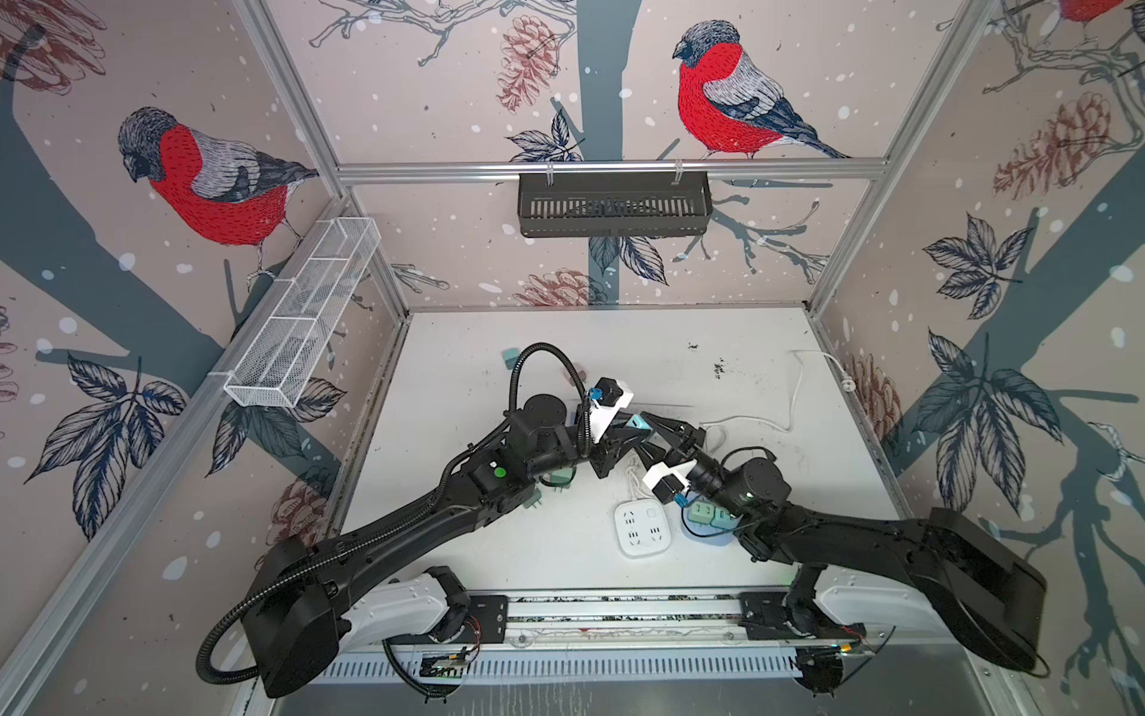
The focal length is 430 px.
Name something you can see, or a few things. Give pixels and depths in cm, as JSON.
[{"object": "black wire basket", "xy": [552, 204], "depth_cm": 95.5}]
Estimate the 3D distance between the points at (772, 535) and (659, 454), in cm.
19.8
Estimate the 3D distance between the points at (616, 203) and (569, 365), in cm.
61.5
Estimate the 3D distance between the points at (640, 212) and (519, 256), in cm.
33.7
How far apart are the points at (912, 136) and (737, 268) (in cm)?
45.2
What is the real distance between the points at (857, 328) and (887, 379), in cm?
17.6
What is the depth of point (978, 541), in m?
0.45
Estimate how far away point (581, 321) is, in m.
1.26
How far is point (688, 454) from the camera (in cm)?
64.8
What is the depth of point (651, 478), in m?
0.60
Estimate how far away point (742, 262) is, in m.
1.17
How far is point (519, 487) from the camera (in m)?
0.56
